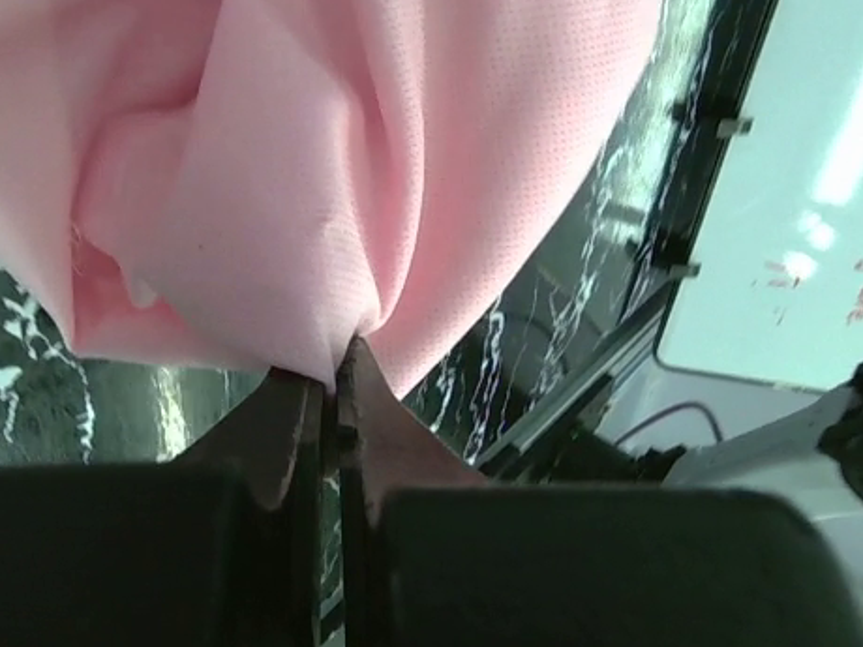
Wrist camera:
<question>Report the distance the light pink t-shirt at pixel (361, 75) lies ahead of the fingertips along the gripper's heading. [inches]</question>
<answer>About 1.3 in along the axis.</answer>
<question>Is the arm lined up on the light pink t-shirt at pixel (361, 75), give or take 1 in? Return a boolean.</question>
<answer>False</answer>
